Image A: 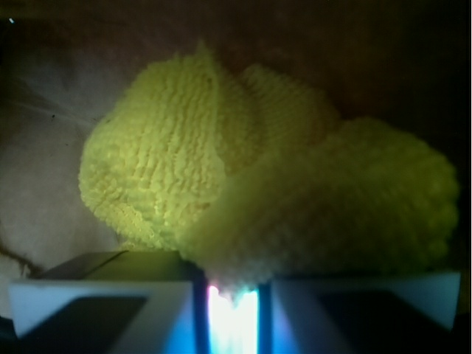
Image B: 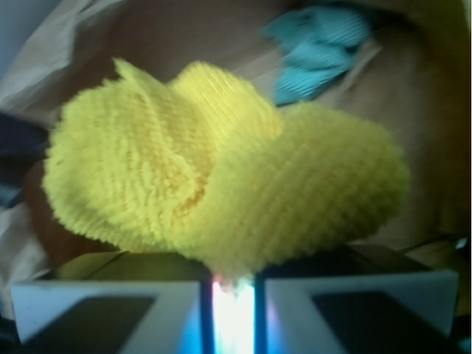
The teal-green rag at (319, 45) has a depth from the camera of 14 cm.
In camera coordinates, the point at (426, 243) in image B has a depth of 16 cm.
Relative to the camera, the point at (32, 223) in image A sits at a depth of 7 cm.
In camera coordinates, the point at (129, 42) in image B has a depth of 13 cm.
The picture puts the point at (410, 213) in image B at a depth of 16 cm.
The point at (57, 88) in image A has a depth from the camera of 8 cm.
